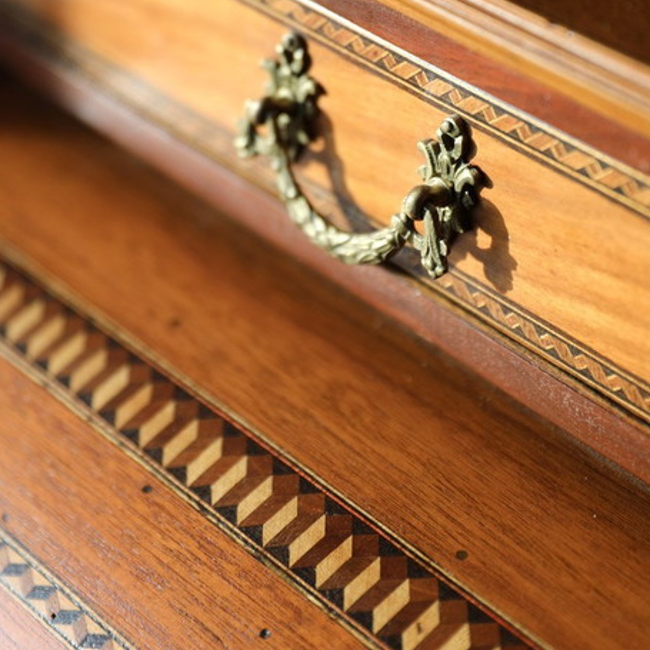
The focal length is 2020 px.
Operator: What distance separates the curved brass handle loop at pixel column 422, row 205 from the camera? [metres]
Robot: Looks like 0.574 metres.
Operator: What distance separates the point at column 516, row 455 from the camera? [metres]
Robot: Looks like 0.604 metres.
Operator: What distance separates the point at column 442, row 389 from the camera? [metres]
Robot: Looks like 0.626 metres.
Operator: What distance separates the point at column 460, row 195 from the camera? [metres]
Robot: Looks like 0.578 metres.
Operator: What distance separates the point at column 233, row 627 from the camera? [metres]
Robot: Looks like 0.560 metres.
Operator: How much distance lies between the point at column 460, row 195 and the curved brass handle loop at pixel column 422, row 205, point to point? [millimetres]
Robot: 12 millimetres or so.
